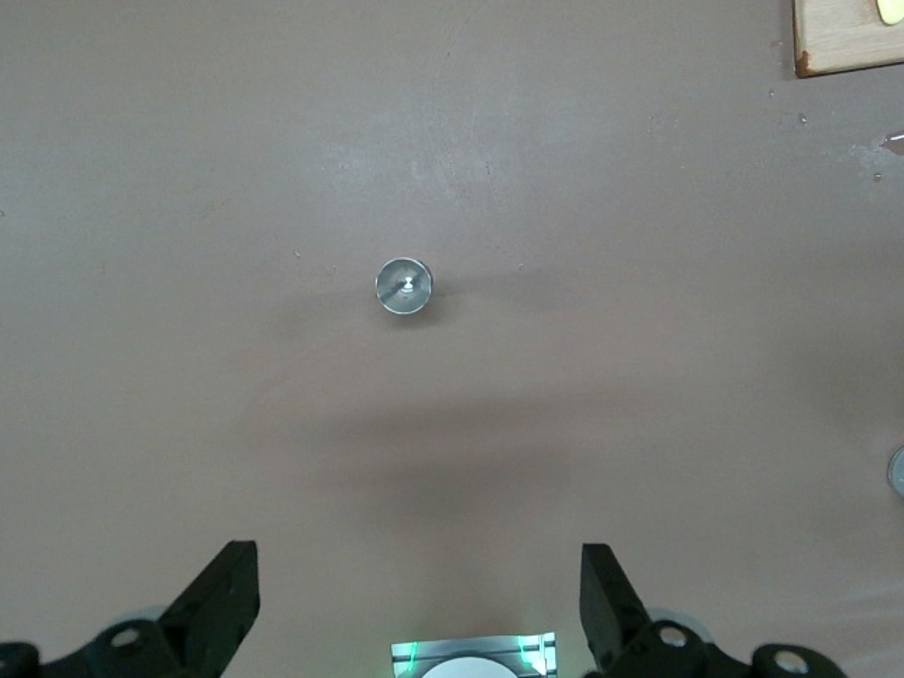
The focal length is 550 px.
Question: What's the range from the camera to the small metal cone-shaped cup near <403, 281>? Report lengths in centimetres. Return JSON.
Answer: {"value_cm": 46.6}

Question: In the real world, how wide is the small metal cone-shaped cup near <403, 281>? Report lengths in centimetres. Return JSON.
Answer: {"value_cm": 4.7}

